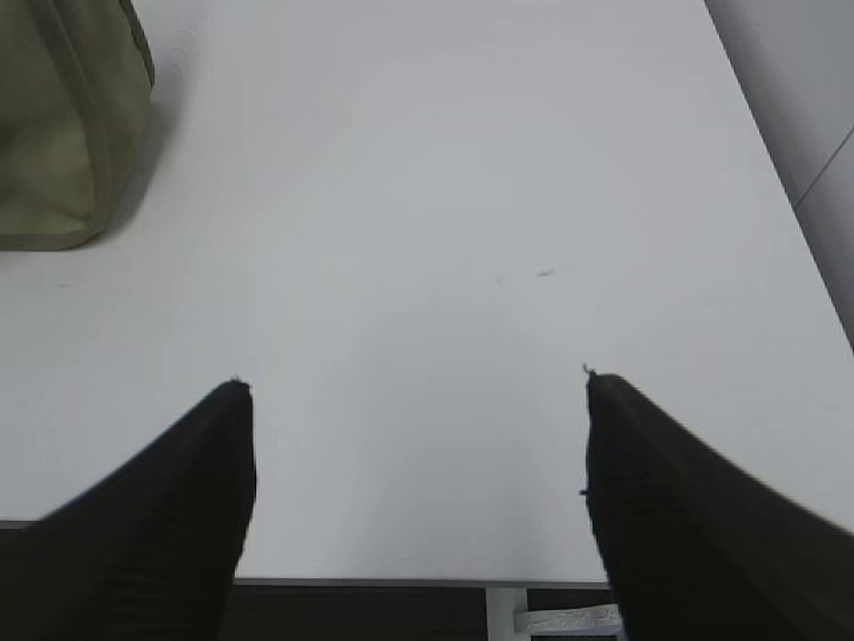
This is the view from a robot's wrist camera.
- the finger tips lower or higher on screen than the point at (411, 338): Lower
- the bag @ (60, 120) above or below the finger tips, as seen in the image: Above
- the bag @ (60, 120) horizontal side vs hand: Left
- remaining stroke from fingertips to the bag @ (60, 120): 295 mm
